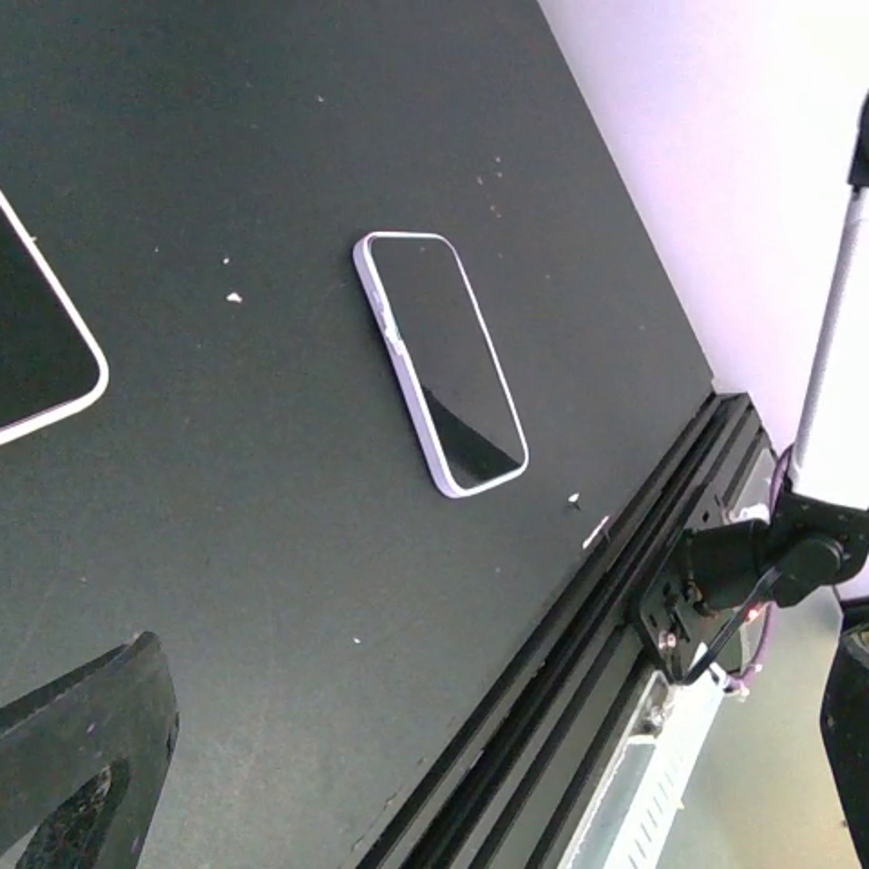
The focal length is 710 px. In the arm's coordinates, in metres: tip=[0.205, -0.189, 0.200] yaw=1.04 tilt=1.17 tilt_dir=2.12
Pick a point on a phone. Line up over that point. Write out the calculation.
Phone: at (422, 297)
Where the gripper would land: (22, 754)
Offset right in the picture ≈ 0.126 m
Offset up in the picture ≈ 0.243 m
Picture right, in the arm's axes = (cos(yaw), sin(yaw)) = (cos(1.04), sin(1.04)) = (0.506, 0.862)
Picture up, in the arm's axes = (-sin(yaw), cos(yaw)) = (-0.862, 0.506)
Move = offset right * picture right + offset up * picture up = 0.126 * (0.506, 0.862) + 0.243 * (-0.862, 0.506) = (-0.146, 0.232) m
Goal = tip + move = (0.205, -0.189) + (-0.146, 0.232) = (0.059, 0.043) m
Length of the move = sqrt((-0.146)^2 + 0.232^2) = 0.274 m
Lined up already (within 0.02 m)? 0.274 >= 0.02, so no
